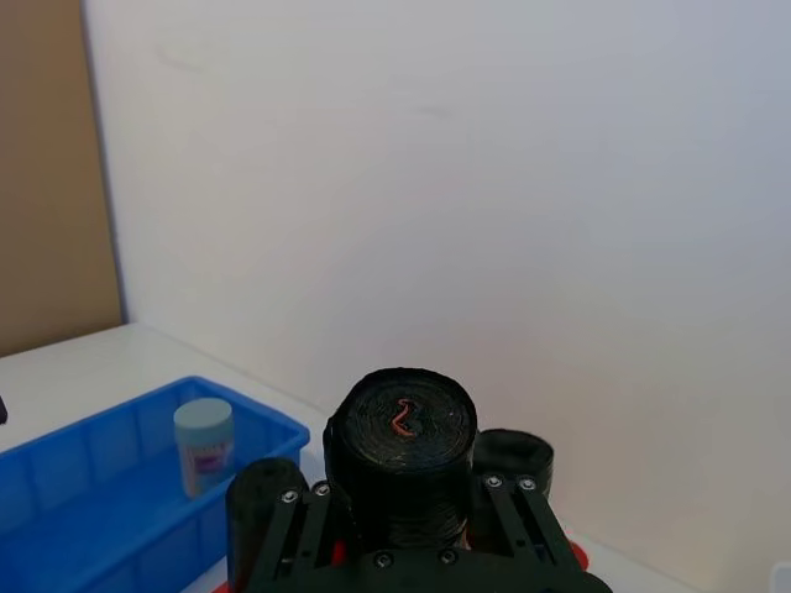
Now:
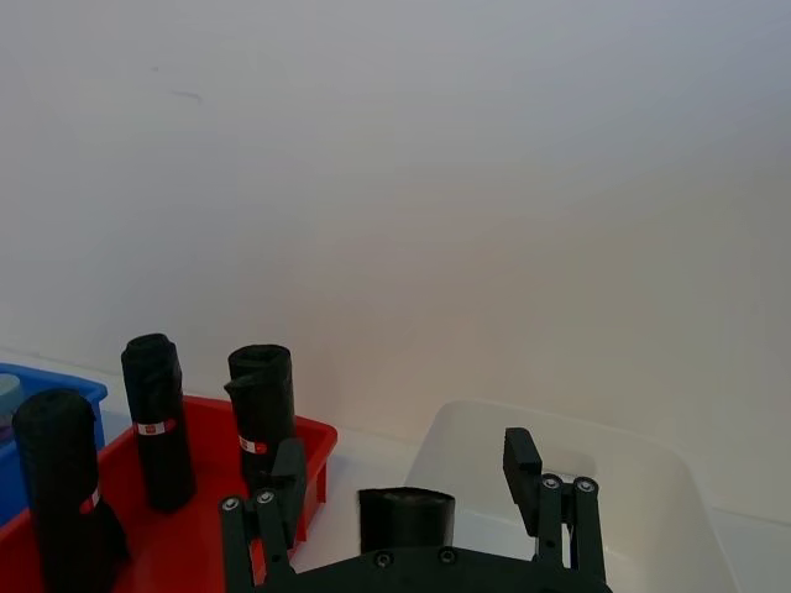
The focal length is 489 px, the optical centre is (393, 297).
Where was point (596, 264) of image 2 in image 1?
out of view
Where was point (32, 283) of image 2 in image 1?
[251, 304]
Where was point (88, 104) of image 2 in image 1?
[327, 127]
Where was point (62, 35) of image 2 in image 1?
[313, 58]
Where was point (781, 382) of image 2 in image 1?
out of view
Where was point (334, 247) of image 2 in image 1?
[595, 303]
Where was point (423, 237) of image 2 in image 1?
[741, 304]
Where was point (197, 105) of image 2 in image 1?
[442, 125]
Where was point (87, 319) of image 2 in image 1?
[294, 346]
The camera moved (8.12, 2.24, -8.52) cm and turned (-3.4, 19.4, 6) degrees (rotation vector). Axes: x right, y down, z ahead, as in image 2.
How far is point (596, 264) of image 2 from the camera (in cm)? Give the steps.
Same point in image 1: out of view, so can't triangulate
Estimated depth ≈ 42.6 cm
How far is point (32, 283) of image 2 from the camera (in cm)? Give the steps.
Same point in image 1: (251, 304)
Lens distortion: small
Without the rotation = (251, 304) rotated by (3.4, -19.4, -6) degrees = (44, 301)
Disparity in y = 301 - 283 = 18 px
Pixels from centre = 301 - 297 = 4 px
Depth = (focal length · move down - pixels from centre · move ahead) / disparity = (489 · 2.24 - 4 · (-8.52)) / 18 = (1095.36 - (-34.08)) / 18 = 1129.44 / 18 = 62.7 cm
